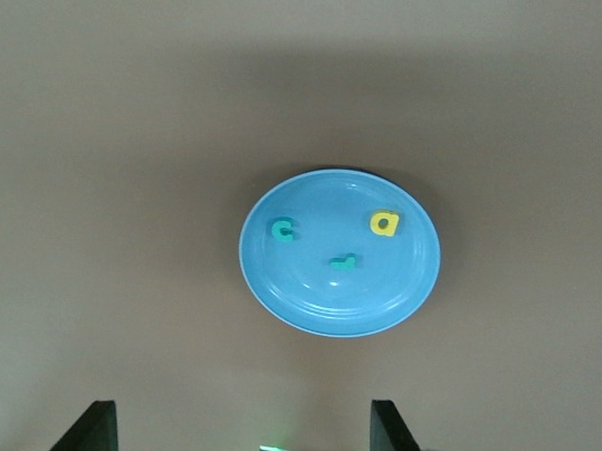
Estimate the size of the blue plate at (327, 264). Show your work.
Physical span ≈ 19.5 cm
Edges: (239, 252), (439, 252)
Apparent span = 439 − 239 = 200 px
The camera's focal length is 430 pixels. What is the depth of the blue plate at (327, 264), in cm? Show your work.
Distance = focal length × physical span ÷ apparent span = 430 × 19.5 ÷ 200 = 41.9 cm
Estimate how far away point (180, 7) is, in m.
0.356
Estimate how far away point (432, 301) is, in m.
0.466
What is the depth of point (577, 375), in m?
0.486
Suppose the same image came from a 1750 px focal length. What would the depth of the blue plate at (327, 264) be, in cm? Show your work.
Distance = focal length × physical span ÷ apparent span = 1750 × 19.5 ÷ 200 = 170.6 cm
